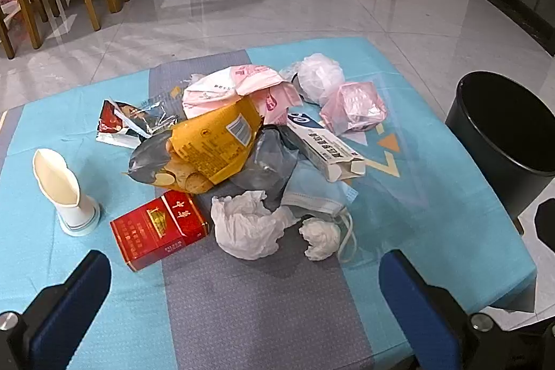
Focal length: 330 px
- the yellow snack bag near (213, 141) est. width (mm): 74
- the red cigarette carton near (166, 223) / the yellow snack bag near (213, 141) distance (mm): 98
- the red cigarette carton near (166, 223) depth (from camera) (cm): 30.8
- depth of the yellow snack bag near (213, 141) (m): 0.271
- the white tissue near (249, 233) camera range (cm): 28.1
